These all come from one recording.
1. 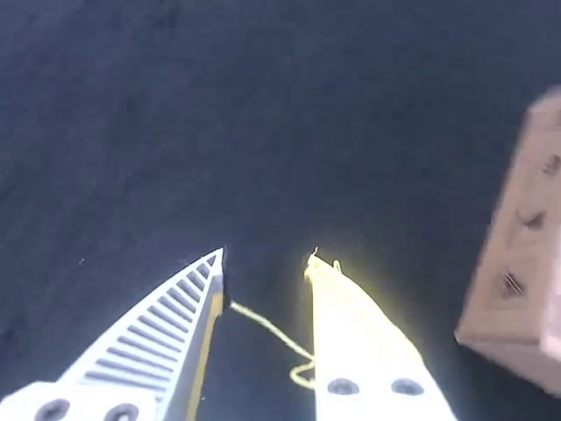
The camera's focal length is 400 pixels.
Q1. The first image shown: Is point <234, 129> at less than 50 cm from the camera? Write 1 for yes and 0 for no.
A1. 1

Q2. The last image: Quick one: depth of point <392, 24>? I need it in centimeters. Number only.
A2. 24

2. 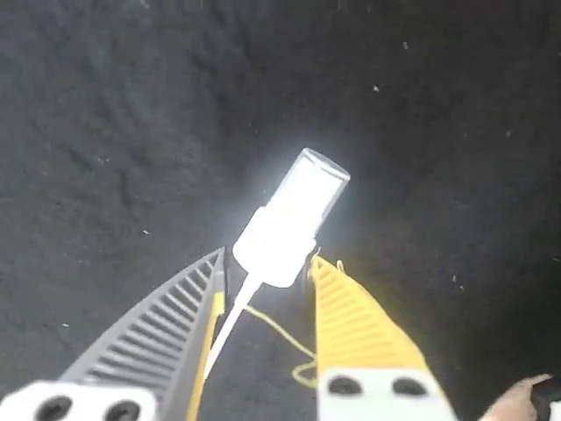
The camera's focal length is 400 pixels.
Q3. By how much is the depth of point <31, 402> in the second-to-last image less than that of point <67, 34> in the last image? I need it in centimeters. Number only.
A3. 7

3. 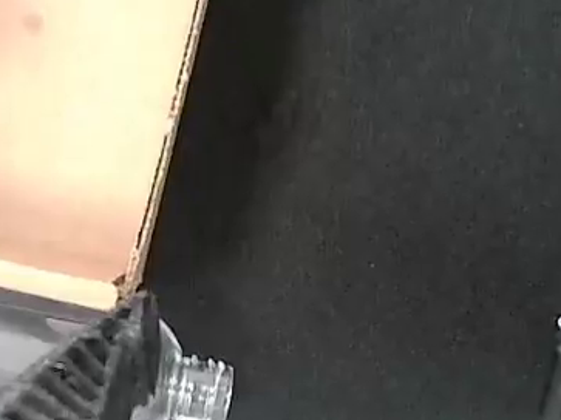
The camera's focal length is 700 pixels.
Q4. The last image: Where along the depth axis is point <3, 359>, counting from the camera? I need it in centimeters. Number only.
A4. 17

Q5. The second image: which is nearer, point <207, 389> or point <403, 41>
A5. point <403, 41>

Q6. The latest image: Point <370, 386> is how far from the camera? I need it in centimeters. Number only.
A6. 22

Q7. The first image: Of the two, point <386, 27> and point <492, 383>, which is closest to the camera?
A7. point <492, 383>

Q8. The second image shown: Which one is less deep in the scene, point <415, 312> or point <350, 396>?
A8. point <350, 396>

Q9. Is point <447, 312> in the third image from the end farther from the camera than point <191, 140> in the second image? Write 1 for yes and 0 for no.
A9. 1

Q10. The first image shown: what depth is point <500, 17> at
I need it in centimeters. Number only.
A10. 25

